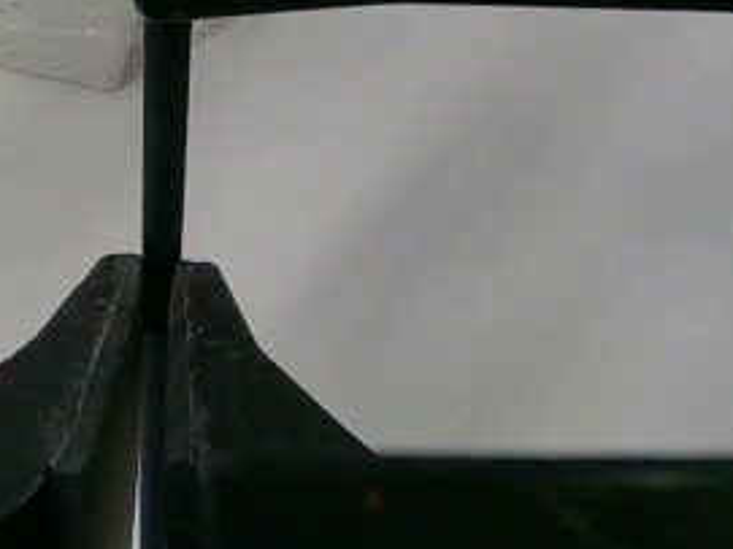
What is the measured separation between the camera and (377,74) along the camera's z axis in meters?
0.508

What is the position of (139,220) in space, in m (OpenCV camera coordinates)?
(-0.099, -0.024, 0.455)

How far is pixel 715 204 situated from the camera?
1.766ft

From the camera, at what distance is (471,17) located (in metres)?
0.538

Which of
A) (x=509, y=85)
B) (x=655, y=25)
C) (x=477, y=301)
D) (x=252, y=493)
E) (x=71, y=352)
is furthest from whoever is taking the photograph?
(x=655, y=25)

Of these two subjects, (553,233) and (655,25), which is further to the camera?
(655,25)

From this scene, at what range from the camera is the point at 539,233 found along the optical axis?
0.503m

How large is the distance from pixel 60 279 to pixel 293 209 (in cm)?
10.7

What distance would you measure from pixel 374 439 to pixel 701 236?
19.6cm

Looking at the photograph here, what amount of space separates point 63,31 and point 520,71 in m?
0.231

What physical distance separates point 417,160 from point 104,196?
147 mm

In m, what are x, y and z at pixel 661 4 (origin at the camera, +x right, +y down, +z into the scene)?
(0.029, -0.027, 0.107)

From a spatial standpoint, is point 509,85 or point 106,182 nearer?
point 106,182

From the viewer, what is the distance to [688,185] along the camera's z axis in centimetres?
53.8

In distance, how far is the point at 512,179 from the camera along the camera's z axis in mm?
509

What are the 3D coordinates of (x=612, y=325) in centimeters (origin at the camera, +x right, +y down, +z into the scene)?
(10.7, 2.1, 49.6)

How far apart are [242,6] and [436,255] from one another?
0.377 metres

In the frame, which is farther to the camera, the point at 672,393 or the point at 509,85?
the point at 509,85

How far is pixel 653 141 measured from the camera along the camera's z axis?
0.542m

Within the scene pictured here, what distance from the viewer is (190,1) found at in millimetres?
107

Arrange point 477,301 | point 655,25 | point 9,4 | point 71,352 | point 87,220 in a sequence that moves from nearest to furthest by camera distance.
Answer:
point 71,352, point 9,4, point 87,220, point 477,301, point 655,25

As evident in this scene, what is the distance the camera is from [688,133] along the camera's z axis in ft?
1.806

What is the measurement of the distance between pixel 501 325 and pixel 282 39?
16.7 centimetres
